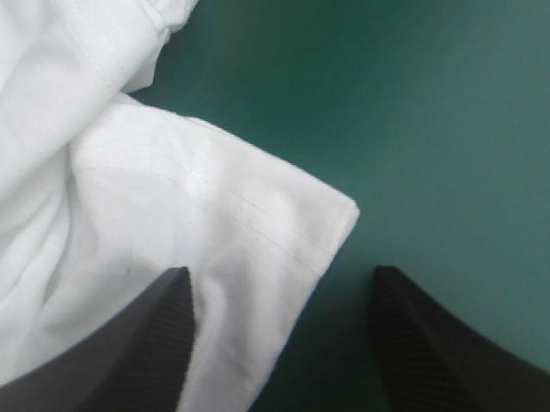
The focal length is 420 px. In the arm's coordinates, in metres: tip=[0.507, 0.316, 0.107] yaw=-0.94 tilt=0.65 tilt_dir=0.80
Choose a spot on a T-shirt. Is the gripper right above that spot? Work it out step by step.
T-shirt: at (216, 223)
Going straight down, the gripper lands at: (278, 297)
Offset right in the picture ≈ -0.020 m
Offset up in the picture ≈ 0.022 m
Picture right, in the arm's axes = (cos(yaw), sin(yaw)) = (cos(-0.94), sin(-0.94)) = (0.590, -0.808)
Picture up, in the arm's axes = (-sin(yaw), cos(yaw)) = (0.808, 0.590)
Move = offset right · picture right + offset up · picture up = -0.020 · (0.590, -0.808) + 0.022 · (0.808, 0.590) = (0.006, 0.029) m
Target = tip + move = (0.507, 0.316) + (0.006, 0.029) = (0.513, 0.345) m
Length of the move = √(0.006² + 0.029²) = 0.030 m
Lined up (within 0.02 m)? 0.030 ≥ 0.02, so no
